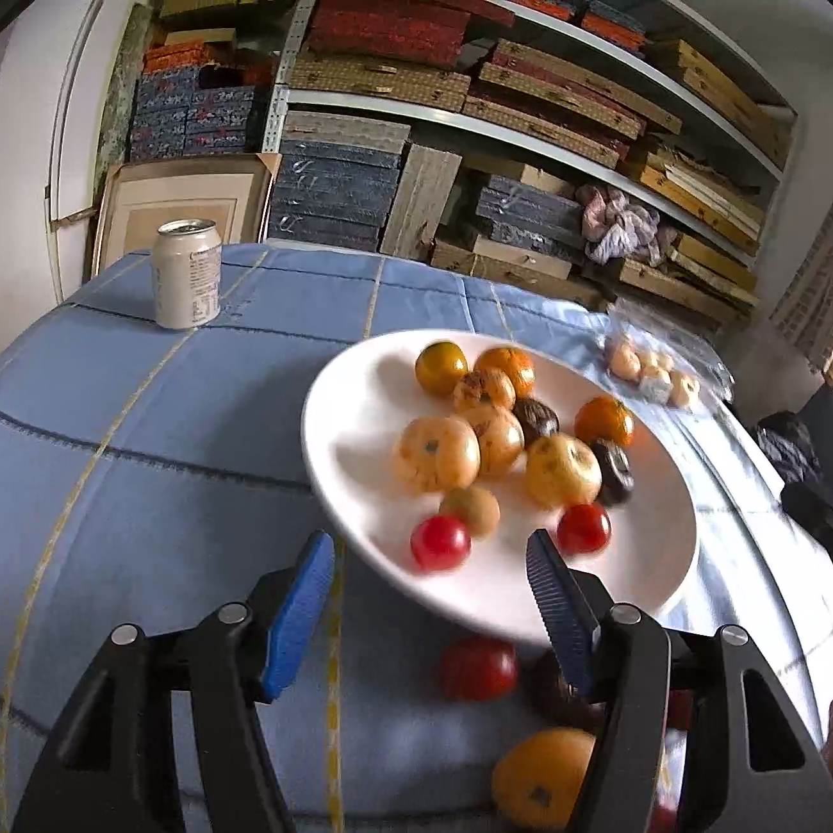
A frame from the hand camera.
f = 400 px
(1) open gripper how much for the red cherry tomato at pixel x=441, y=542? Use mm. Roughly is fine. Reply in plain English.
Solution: 26 mm wide.
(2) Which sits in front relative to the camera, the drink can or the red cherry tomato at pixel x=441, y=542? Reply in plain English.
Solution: The nearer one is the red cherry tomato.
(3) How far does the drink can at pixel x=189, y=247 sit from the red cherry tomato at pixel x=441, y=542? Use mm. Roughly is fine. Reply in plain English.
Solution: My estimate is 287 mm.
